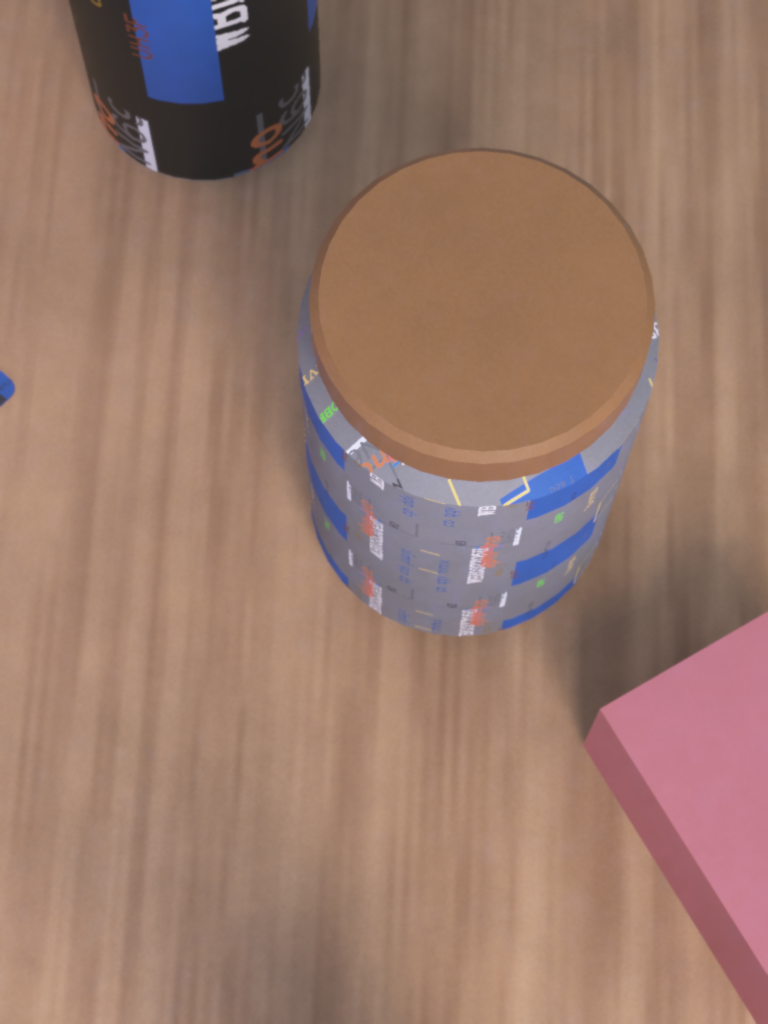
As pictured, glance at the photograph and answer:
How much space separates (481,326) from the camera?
427 millimetres

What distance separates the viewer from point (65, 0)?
1.974ft

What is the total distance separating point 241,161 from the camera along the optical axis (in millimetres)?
571

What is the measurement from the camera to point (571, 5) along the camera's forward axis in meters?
0.602

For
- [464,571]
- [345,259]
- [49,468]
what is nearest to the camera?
[345,259]

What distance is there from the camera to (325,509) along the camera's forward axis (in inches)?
19.61

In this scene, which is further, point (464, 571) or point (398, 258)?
point (464, 571)

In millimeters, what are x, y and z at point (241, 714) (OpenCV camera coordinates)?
(-37, 53, 532)

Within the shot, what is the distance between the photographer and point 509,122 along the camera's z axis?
58.9 cm

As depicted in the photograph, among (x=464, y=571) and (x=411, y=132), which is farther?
(x=411, y=132)

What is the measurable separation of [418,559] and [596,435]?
0.218ft

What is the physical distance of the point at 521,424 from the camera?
1.376ft

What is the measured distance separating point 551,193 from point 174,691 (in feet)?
0.579

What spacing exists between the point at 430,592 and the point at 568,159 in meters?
0.155

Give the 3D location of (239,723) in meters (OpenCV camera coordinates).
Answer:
(-0.038, 0.055, 0.531)

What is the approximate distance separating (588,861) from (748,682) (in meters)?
0.066

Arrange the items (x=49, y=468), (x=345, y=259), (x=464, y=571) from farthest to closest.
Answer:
(x=49, y=468) → (x=464, y=571) → (x=345, y=259)

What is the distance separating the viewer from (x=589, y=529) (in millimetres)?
490

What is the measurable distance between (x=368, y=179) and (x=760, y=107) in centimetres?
11.6

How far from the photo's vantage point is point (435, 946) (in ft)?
1.684

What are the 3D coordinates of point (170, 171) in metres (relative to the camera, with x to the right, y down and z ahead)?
(-0.060, -0.096, 0.575)

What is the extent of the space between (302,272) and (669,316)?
0.341 feet

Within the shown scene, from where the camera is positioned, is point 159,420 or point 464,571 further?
point 159,420
